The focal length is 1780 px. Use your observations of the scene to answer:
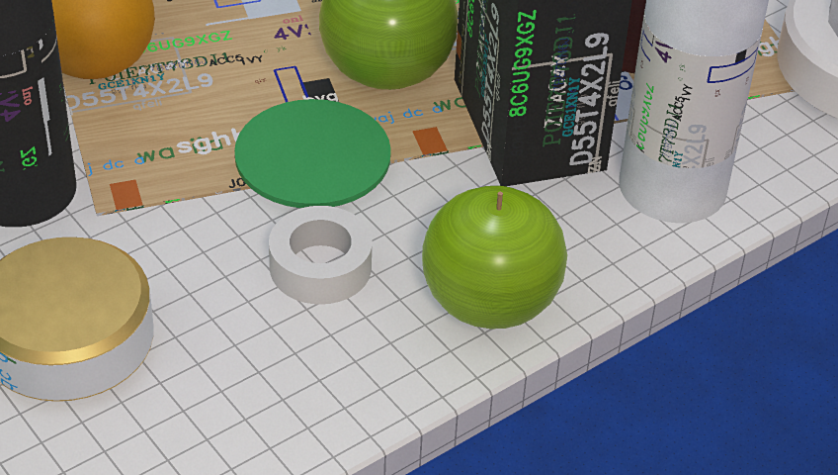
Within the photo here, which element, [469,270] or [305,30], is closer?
[469,270]

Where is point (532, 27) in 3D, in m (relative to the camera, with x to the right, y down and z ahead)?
(0.057, -0.106, 0.901)

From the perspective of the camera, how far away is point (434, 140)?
100.2cm

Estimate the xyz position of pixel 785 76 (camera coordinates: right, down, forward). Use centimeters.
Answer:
(21.5, -9.4, 104.5)

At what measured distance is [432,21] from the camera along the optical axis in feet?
3.242

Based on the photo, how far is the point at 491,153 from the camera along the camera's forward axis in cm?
98.4

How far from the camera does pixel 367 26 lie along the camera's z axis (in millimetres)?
982

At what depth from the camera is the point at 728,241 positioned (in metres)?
0.955

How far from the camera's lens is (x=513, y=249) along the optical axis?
859 millimetres

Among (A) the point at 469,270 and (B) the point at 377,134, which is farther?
(B) the point at 377,134

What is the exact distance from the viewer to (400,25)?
980mm

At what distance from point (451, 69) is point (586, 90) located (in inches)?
5.05

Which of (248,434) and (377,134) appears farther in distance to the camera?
(377,134)

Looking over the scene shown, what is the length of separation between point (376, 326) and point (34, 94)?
207 mm

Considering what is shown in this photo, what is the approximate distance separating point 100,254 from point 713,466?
92.9cm

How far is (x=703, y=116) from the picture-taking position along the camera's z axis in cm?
91.1

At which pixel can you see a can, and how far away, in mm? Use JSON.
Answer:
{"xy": [71, 319], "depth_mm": 851}

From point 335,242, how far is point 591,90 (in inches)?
6.20
